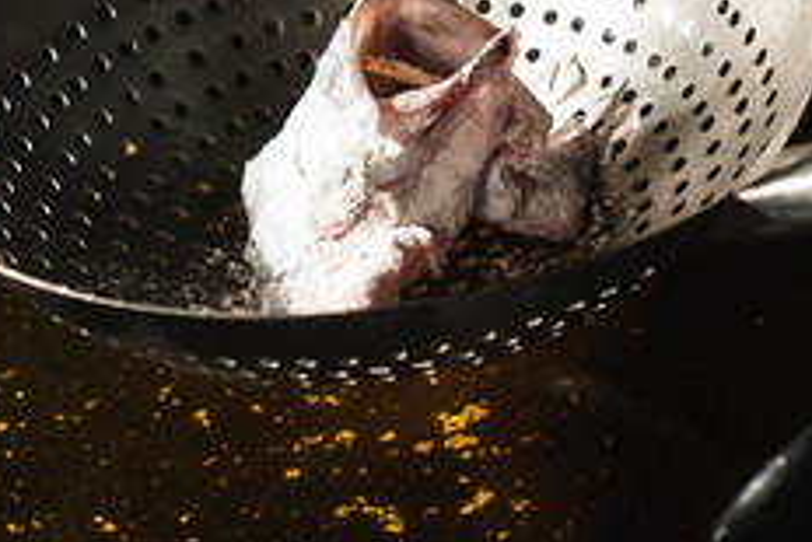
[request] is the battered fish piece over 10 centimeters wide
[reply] no
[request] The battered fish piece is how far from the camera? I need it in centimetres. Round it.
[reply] 102 centimeters
